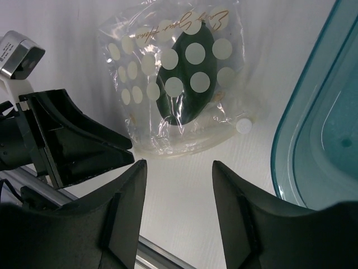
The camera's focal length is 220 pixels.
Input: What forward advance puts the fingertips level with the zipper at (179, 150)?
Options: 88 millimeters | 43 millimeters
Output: 88 millimeters
